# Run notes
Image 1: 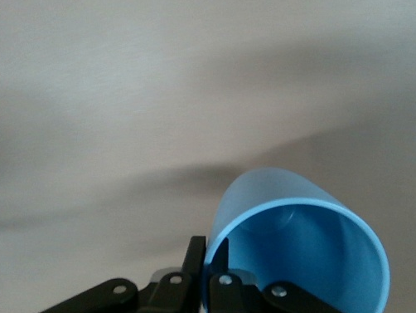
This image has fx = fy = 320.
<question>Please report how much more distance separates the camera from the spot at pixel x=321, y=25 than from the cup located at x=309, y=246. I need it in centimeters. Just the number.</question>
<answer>4.3</answer>
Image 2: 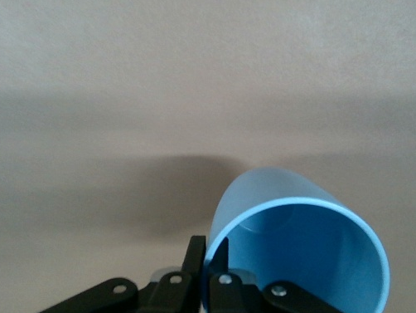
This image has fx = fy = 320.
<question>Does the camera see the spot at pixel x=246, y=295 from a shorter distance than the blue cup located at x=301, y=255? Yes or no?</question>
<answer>yes</answer>
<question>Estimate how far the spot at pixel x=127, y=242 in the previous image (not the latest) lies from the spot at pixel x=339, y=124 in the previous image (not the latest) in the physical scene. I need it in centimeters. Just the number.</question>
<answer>21.8</answer>
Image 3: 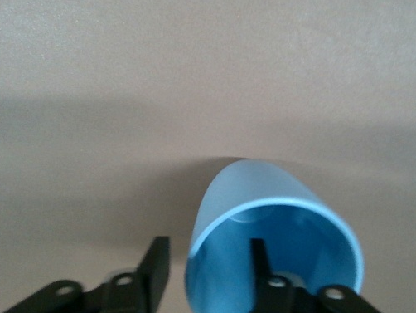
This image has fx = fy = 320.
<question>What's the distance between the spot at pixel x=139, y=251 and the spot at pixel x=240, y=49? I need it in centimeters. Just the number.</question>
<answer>16.6</answer>
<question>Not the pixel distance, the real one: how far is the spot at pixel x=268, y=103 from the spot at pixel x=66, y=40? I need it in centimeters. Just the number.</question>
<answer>14.2</answer>
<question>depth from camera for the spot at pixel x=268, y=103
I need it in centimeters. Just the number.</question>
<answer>22.3</answer>
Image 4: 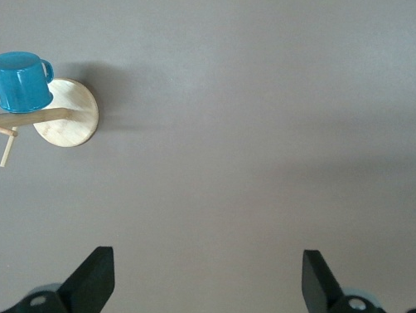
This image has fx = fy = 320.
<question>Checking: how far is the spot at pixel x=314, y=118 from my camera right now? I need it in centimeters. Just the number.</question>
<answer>58.4</answer>
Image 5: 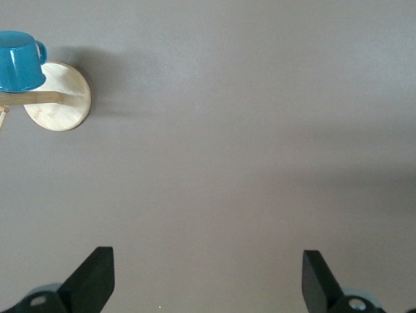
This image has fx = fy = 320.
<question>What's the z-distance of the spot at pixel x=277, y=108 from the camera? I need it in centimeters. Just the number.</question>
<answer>60.1</answer>
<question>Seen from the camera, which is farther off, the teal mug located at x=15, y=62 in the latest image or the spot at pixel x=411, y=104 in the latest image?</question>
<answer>spot at pixel x=411, y=104 in the latest image</answer>
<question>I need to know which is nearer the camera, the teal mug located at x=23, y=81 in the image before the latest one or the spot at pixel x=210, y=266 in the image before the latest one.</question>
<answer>teal mug located at x=23, y=81 in the image before the latest one</answer>
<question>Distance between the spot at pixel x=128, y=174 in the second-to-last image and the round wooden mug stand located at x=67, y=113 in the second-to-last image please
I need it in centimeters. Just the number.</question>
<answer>16.1</answer>
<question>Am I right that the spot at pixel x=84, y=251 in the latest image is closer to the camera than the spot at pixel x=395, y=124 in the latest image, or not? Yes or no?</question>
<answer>no</answer>
